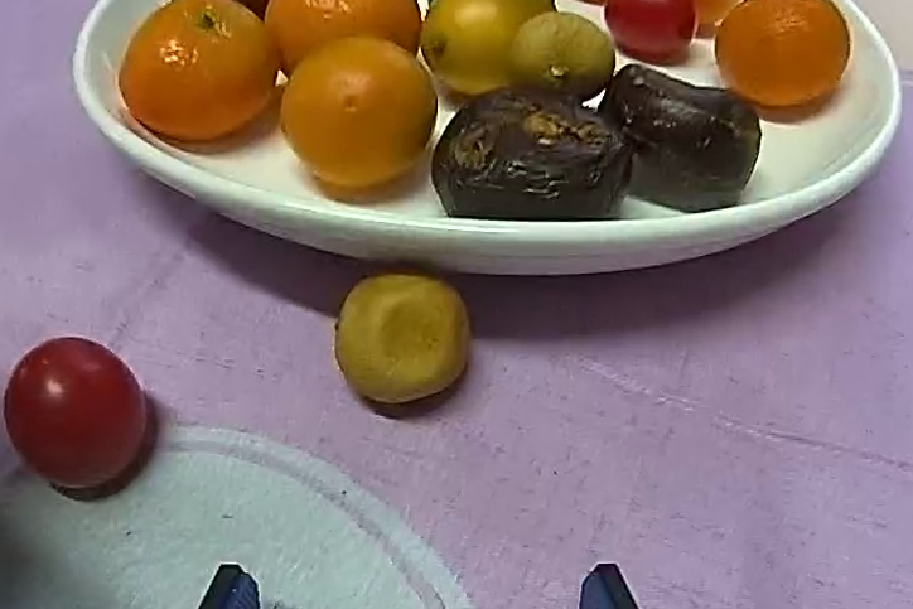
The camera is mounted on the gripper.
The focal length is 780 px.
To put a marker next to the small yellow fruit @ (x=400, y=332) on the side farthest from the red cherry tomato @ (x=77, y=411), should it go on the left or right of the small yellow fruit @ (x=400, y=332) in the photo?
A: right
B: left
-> A
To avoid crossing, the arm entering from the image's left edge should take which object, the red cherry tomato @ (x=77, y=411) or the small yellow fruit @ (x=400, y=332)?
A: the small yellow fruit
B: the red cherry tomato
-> B
